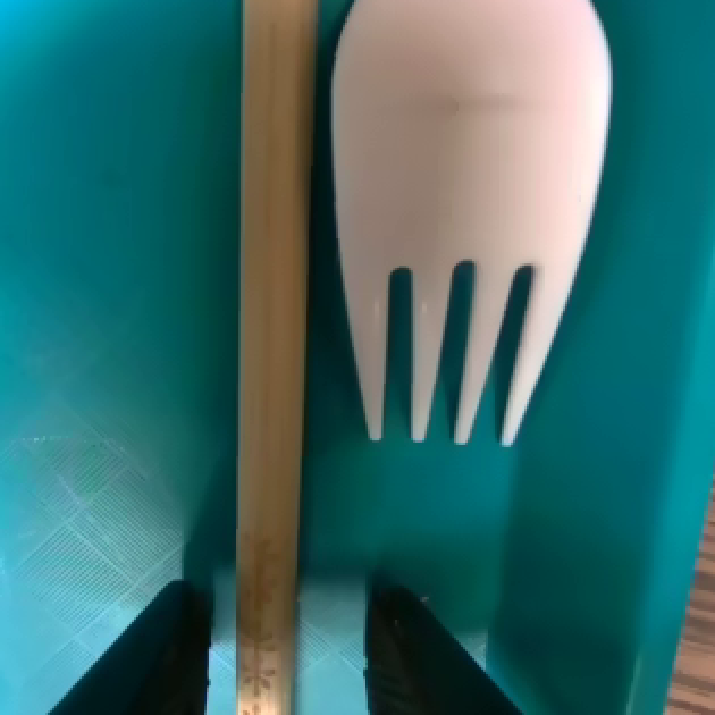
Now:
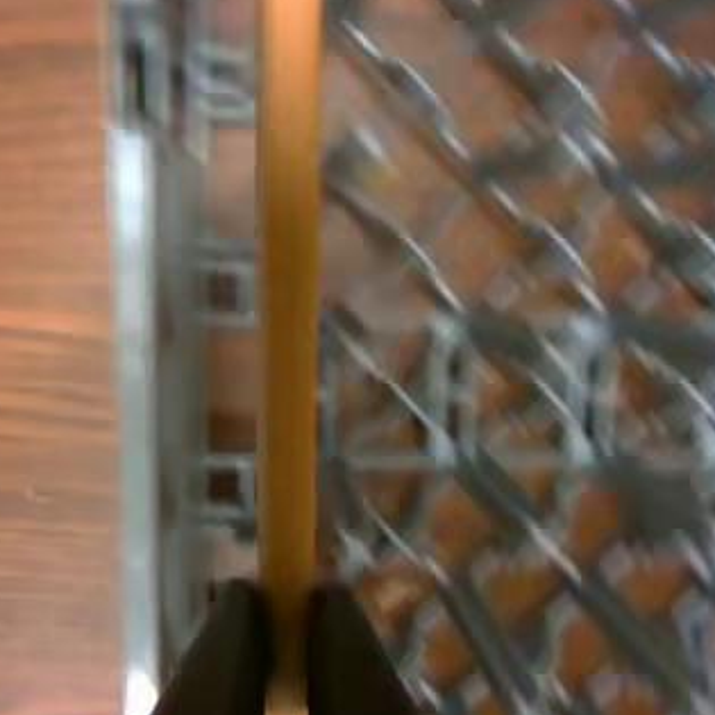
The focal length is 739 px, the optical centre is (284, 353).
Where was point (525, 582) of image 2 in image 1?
out of view
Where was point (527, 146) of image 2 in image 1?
out of view
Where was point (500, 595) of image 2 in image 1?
out of view
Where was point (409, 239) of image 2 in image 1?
out of view
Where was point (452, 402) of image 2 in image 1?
out of view
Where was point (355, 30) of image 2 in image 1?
out of view
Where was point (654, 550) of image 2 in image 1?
out of view
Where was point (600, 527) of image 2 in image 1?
out of view
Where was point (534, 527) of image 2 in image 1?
out of view
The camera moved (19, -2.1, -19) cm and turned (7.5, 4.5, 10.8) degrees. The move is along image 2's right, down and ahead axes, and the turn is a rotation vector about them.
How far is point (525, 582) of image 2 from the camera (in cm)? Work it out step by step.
Same point in image 1: out of view, so can't triangulate
Estimated depth ~ 29.2 cm
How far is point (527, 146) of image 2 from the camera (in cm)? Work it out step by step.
Same point in image 1: out of view, so can't triangulate
Estimated depth ~ 26.7 cm
